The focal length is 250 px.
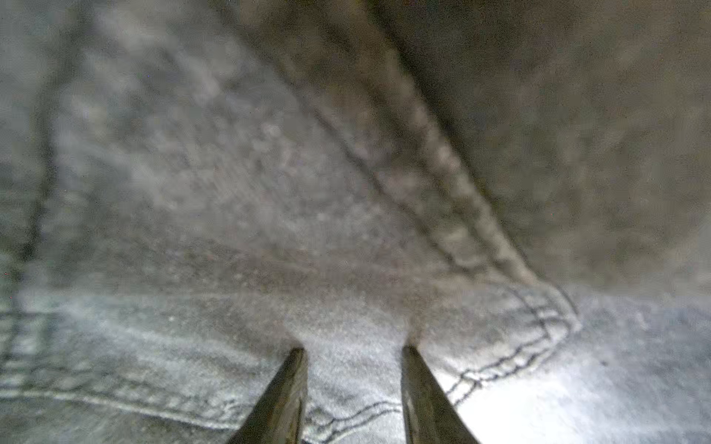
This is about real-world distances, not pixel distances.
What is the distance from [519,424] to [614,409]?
1.47 inches

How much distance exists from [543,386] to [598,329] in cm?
3.4

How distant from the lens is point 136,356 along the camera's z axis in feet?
0.282

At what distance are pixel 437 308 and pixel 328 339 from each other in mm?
38

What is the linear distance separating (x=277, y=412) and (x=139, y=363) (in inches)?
2.42

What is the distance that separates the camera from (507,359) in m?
0.085

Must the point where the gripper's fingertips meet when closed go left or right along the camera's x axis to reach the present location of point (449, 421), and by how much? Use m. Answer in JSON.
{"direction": "right", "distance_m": 0.024}

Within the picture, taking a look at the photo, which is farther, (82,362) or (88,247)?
(82,362)

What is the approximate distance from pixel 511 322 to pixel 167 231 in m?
0.098

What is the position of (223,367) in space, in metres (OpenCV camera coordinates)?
(-0.049, 0.051, 0.092)

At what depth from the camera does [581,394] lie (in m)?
0.097

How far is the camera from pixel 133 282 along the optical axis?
0.069m

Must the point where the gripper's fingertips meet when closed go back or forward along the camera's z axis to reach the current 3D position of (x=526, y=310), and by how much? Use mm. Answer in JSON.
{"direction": "back", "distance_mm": 22}

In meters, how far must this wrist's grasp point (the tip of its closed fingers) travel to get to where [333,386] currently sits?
0.018

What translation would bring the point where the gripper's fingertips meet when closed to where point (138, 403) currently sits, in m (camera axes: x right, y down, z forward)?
(-0.086, 0.018, 0.006)

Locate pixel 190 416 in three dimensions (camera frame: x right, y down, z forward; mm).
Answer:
(-72, 80, 108)

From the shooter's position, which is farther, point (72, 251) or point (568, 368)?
point (568, 368)

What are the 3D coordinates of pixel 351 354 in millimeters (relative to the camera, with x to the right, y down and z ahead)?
(-1, 45, 90)

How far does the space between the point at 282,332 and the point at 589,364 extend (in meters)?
0.105

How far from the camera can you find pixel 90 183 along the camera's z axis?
0.055 m

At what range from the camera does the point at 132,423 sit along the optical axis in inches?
4.06

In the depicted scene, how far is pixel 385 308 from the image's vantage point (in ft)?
0.245

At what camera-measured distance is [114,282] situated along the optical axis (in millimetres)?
69

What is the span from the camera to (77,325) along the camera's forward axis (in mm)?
77
